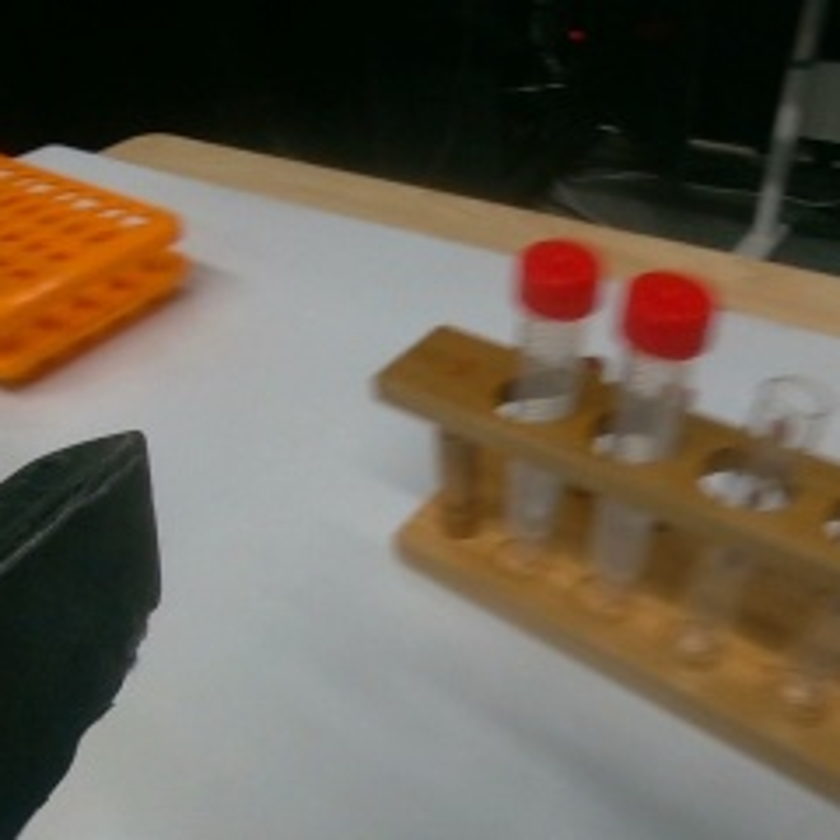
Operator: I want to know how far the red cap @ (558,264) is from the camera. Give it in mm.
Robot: 177 millimetres.
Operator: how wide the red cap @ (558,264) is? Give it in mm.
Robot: 17 millimetres.
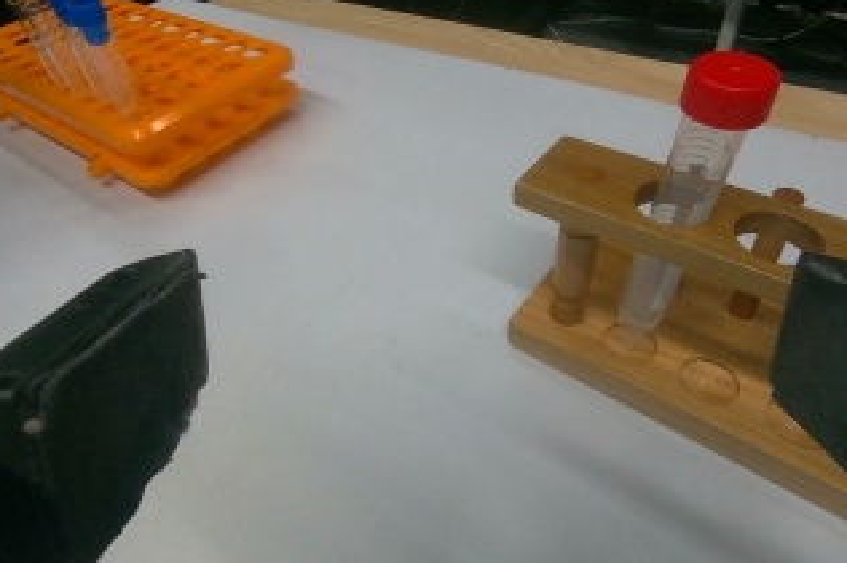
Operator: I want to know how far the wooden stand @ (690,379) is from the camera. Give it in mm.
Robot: 209 millimetres.
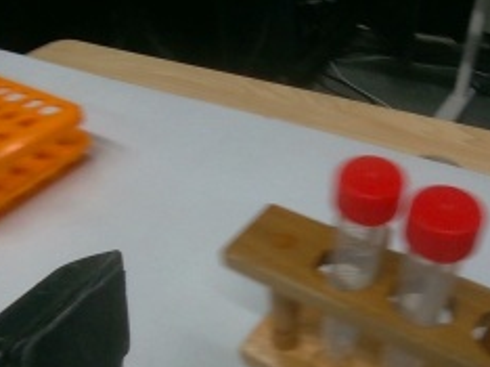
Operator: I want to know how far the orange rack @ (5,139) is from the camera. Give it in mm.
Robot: 325 millimetres.
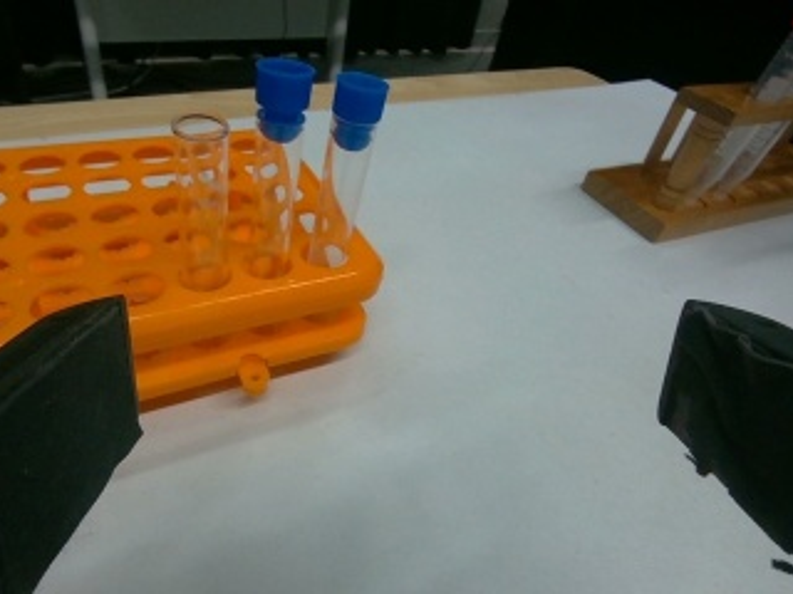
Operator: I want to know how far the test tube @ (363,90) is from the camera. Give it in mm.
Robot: 156 millimetres.
